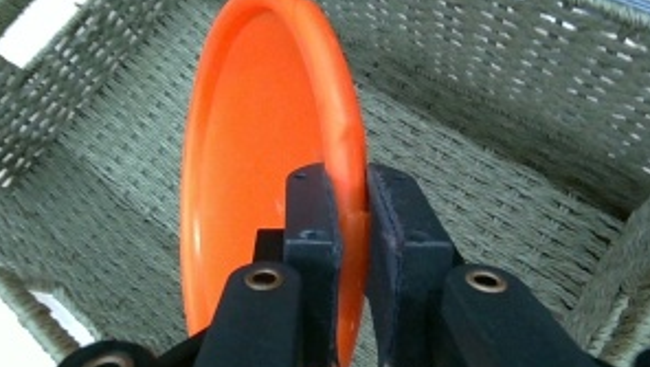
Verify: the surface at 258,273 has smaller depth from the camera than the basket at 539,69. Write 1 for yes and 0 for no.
1
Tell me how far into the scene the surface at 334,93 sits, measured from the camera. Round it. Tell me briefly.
The z-distance from the camera to the surface at 334,93 is 10 centimeters.
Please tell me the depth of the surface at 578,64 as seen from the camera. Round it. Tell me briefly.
Measured from the camera, the surface at 578,64 is 24 centimeters away.
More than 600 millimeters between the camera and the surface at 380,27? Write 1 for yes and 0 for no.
0
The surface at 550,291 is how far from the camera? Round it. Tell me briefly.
The estimated depth of the surface at 550,291 from the camera is 28 centimeters.
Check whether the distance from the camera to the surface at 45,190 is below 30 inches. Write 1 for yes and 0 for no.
1
